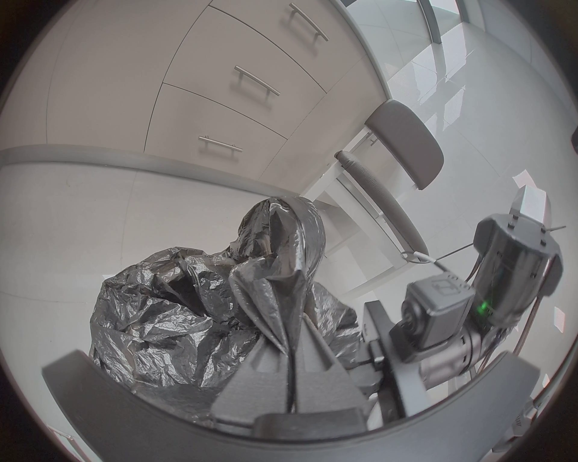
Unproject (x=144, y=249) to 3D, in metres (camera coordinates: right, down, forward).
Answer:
(-0.378, 0.047, 0.317)

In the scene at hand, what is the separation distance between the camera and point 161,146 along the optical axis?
35.7cm

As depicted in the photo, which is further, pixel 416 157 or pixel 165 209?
pixel 416 157

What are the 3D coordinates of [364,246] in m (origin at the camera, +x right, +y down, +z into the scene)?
(0.562, 0.108, 1.092)

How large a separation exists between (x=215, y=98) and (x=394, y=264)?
67.4 centimetres

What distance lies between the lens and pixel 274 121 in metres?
0.459

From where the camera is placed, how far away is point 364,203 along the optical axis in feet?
1.070

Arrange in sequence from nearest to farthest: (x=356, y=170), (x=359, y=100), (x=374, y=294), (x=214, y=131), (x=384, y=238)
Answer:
(x=356, y=170)
(x=384, y=238)
(x=214, y=131)
(x=359, y=100)
(x=374, y=294)

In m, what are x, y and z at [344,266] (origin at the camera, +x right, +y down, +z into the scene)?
(0.359, 0.222, 0.963)

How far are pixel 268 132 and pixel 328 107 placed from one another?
0.808 ft

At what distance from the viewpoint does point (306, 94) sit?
0.406m

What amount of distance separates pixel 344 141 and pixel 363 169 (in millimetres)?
490

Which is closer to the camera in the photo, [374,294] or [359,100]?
[359,100]

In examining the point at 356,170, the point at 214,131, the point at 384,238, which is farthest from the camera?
the point at 214,131

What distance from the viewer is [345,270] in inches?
36.91

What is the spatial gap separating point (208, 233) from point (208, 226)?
0.029 meters

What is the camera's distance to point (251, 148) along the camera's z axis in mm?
519

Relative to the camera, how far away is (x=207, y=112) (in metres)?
0.347

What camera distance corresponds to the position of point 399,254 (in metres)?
0.359

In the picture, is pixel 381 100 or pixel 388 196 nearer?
pixel 388 196

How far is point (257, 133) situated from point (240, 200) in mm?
313

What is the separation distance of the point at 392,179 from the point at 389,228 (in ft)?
2.818

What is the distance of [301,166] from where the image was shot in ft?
2.307
